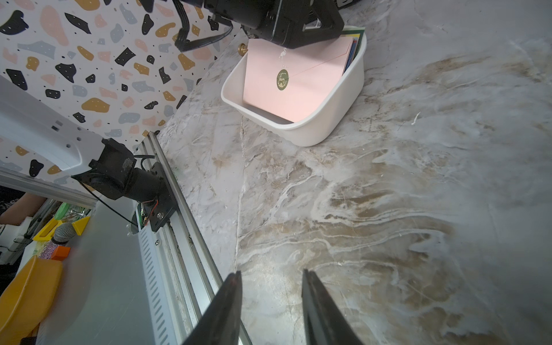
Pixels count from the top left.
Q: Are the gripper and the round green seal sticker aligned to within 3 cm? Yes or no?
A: no
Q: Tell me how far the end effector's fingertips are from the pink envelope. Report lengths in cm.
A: 26.7 cm
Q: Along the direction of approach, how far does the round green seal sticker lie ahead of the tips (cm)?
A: 28.8 cm
